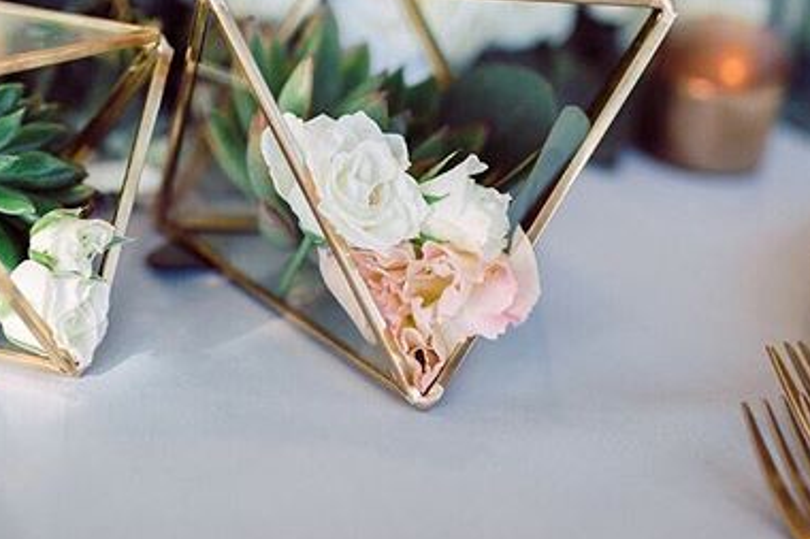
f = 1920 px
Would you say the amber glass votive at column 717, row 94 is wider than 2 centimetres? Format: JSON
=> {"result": true}
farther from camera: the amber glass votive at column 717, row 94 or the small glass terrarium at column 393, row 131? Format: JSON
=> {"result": "amber glass votive"}
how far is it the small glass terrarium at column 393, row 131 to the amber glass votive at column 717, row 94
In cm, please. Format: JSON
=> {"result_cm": 21.6}
